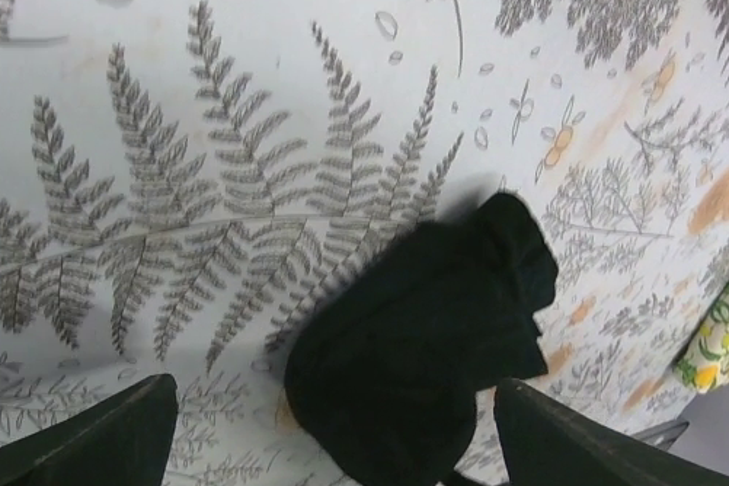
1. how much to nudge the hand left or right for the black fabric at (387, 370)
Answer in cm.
right: 1.7 centimeters
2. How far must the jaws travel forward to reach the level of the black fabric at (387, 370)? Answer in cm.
2.4 centimeters
